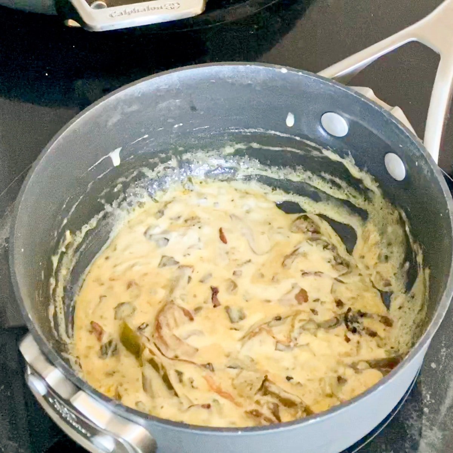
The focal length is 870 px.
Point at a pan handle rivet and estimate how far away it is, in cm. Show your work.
Position in the image: (395, 166)
Edges: (387, 152), (402, 179)
Apparent span = √((402 − 387)² + (179 − 152)²) = 31 px
Real span ≈ 1.5 cm
Depth = focal length × real span ÷ apparent span = 870 × 1.5 ÷ 31 = 42.1 cm
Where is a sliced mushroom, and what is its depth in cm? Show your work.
Position in the image: (167, 328)
Edges: (168, 302), (176, 356)
Apparent span = √((176 − 168)² + (356 − 302)²) = 55 px
Real span ≈ 2.7 cm
Depth = focal length × real span ÷ apparent span = 870 × 2.7 ÷ 55 = 42.7 cm
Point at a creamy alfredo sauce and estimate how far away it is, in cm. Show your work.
Position in the image: (237, 310)
Edges: (77, 308), (422, 297)
Apparent span = √((422 − 77)² + (308 − 297)²) = 345 px
Real span ≈ 17.4 cm
Depth = focal length × real span ÷ apparent span = 870 × 17.4 ÷ 345 = 43.9 cm
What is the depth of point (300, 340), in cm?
42.4
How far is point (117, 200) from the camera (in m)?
0.48
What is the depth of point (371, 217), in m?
0.47
